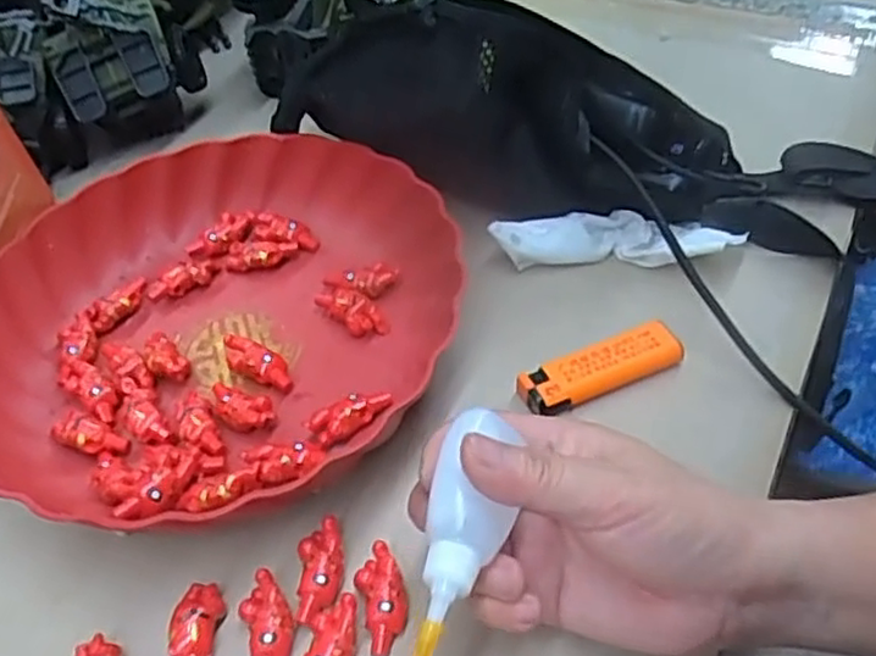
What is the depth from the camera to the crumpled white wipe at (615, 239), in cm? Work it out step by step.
Opposite edges: (496, 241), (746, 238)
True size parallel to the image plane ≈ 13.7 cm
Size in pixels = sqrt((746 - 496)^2 + (241 - 238)^2) = 250 px
Focal length ≈ 810 px
Depth = focal length * true size / size in pixels = 810 * 13.7 / 250 = 44.4 cm
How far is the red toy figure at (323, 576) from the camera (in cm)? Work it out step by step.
Opposite edges: (333, 515), (302, 624)
True size parallel to the image plane ≈ 4.7 cm
Size in pixels = sqrt((333 - 302)^2 + (624 - 515)^2) = 113 px
Depth = focal length * true size / size in pixels = 810 * 4.7 / 113 = 33.7 cm
